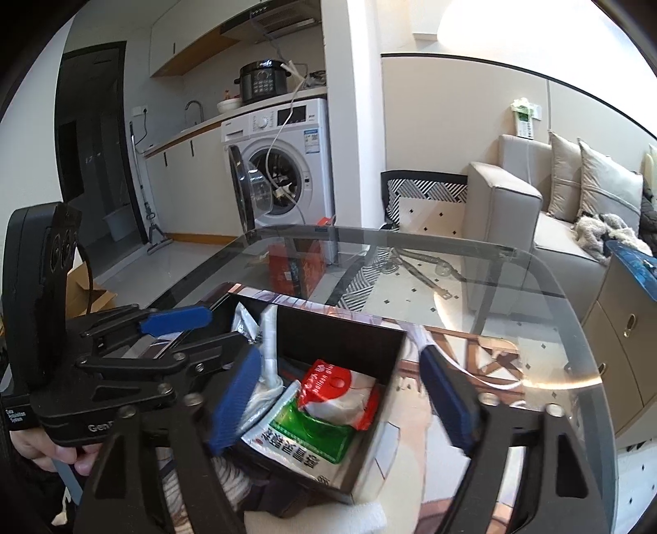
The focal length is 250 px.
What's the range from the camera to the point at x=464, y=215?
Answer: 134.3 cm
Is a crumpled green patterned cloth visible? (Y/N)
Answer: N
Depth estimate for the red-and-white packet, please.
Answer: 18.5 cm
Point to the black open box, then give the depth in cm.
Answer: x=341, y=341, 20.2 cm
For the point at x=148, y=305 and the green-and-white packet, which is farther from the camera?
Answer: The point at x=148, y=305
What's the camera's distance to the point at x=430, y=139?
Answer: 123.0 cm
